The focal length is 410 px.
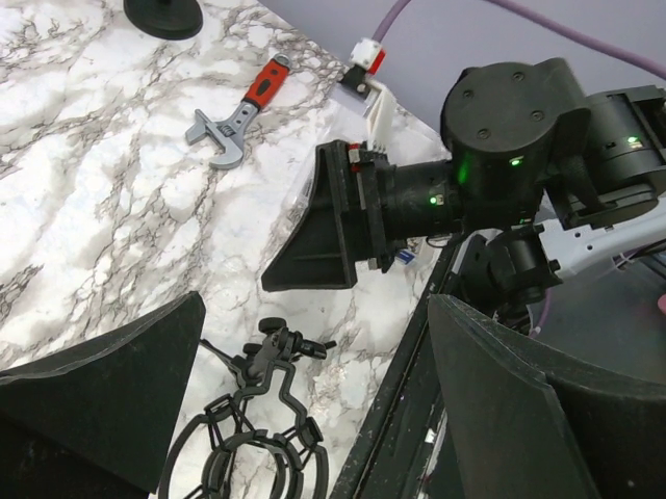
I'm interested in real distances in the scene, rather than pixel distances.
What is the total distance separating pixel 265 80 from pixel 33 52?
294 millimetres

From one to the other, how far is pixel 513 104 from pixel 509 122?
0.011 metres

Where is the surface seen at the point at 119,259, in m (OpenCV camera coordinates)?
(-0.236, 0.005, 0.440)

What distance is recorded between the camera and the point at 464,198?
10.94 inches

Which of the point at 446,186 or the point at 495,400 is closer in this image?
the point at 495,400

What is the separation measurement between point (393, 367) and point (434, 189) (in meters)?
0.286

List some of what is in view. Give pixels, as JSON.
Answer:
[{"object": "mount", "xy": [250, 447]}]

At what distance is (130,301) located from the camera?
427mm

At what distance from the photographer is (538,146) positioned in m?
0.209

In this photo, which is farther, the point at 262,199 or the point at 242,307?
the point at 262,199

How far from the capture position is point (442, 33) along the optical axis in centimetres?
64.4

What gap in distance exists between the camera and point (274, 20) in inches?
27.49

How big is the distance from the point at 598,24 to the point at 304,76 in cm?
42.5

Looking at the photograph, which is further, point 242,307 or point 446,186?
point 242,307

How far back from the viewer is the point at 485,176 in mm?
233

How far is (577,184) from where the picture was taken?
248mm

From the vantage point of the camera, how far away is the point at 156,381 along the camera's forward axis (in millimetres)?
109

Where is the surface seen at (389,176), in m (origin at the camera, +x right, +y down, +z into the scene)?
(0.040, -0.058, 0.300)
